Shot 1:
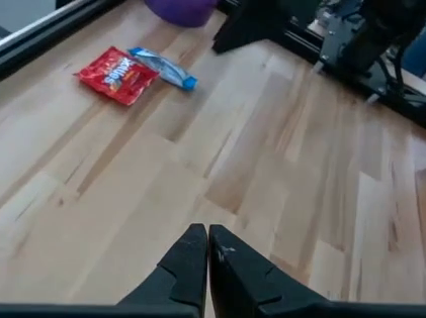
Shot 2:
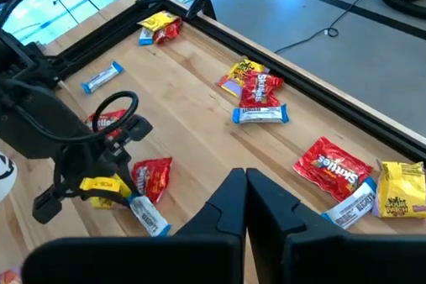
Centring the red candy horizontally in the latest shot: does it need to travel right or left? Left
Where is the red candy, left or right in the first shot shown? Left
